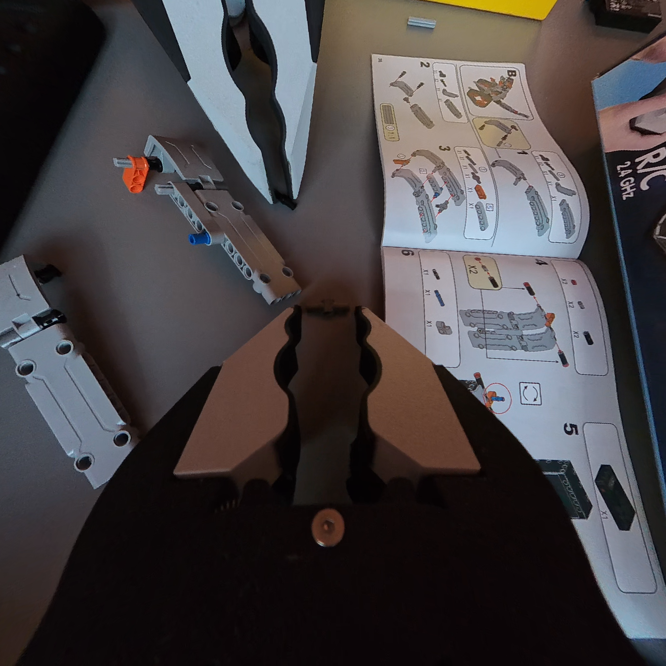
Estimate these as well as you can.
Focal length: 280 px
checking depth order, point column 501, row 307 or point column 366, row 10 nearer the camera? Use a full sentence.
In this photo, of point column 501, row 307 and point column 366, row 10, the one closer to the camera is point column 501, row 307.

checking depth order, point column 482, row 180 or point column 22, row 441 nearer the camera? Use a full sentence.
In this photo, of point column 482, row 180 and point column 22, row 441, the one closer to the camera is point column 22, row 441.

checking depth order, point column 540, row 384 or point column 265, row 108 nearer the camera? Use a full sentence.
In this photo, of point column 540, row 384 and point column 265, row 108, the one closer to the camera is point column 540, row 384.

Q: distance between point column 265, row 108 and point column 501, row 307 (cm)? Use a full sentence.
Point column 501, row 307 lies at a distance from point column 265, row 108 of about 21.0 cm.

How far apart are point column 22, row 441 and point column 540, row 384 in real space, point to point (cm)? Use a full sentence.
The distance separating point column 22, row 441 and point column 540, row 384 is roughly 25.3 cm.

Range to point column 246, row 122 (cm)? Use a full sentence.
From the look of it, point column 246, row 122 is 14.5 cm from the camera.

